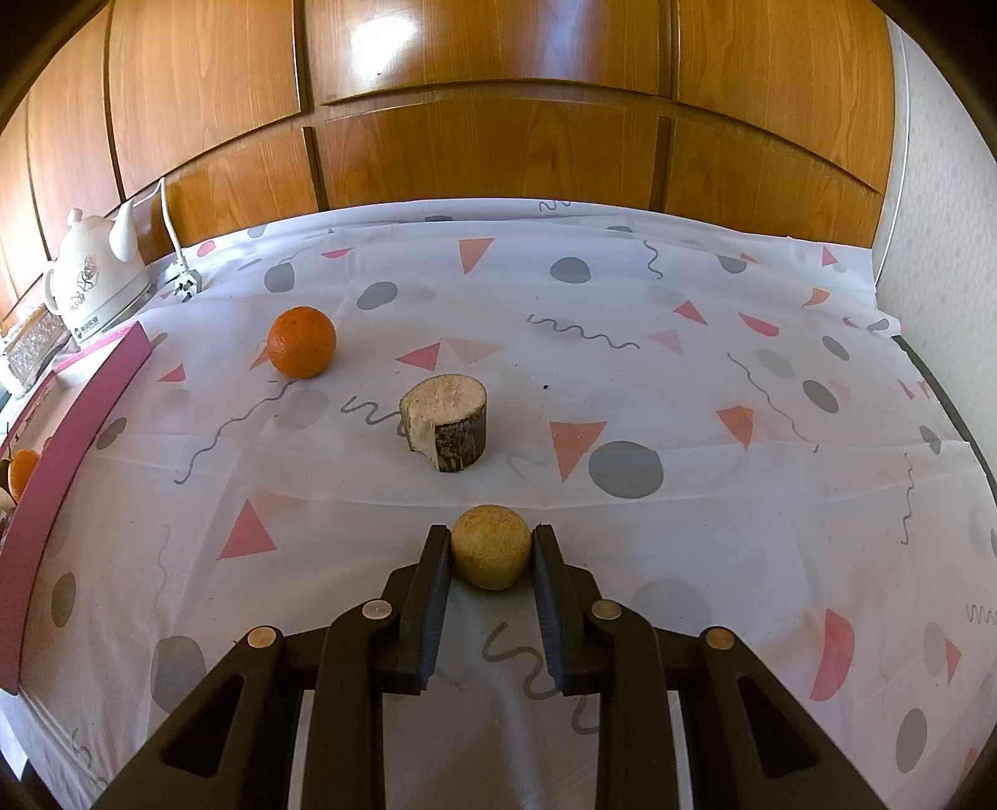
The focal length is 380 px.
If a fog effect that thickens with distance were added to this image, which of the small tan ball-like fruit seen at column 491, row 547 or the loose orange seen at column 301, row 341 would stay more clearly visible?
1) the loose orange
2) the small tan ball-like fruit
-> 2)
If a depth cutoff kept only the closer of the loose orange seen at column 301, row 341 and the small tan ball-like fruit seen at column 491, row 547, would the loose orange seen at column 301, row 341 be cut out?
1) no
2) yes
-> 2)
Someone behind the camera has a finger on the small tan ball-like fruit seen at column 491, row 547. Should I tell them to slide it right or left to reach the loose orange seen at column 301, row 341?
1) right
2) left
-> 2)
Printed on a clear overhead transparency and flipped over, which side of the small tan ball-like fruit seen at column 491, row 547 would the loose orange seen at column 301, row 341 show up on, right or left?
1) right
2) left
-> 1)
